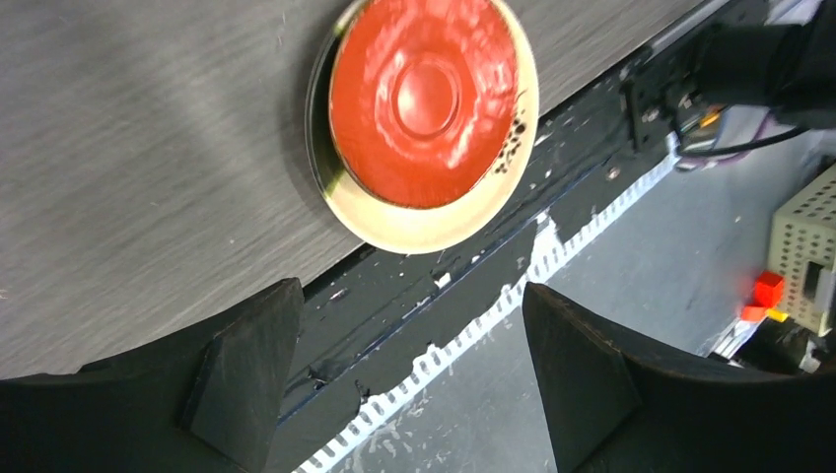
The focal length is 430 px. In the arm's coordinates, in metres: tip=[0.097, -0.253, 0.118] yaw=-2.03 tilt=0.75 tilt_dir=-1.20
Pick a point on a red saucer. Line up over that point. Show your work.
Red saucer: pixel (424, 99)
Where the gripper would land: (308, 216)
Offset right in the picture: about 0.063 m
Offset up in the picture: about 0.061 m
Picture right, in the arm's axes = (cos(yaw), sin(yaw)) = (cos(-2.03), sin(-2.03)) = (-0.443, -0.896)
Picture up, in the arm's axes = (-sin(yaw), cos(yaw)) = (0.896, -0.443)
Move = offset right * picture right + offset up * picture up = 0.063 * (-0.443, -0.896) + 0.061 * (0.896, -0.443) = (0.027, -0.083) m
Target = tip + move = (0.097, -0.253) + (0.027, -0.083) = (0.124, -0.336) m
Length of the move = sqrt(0.027^2 + (-0.083)^2) = 0.087 m
Lined up before the move (within 0.02 m)? 0.087 >= 0.02, so no
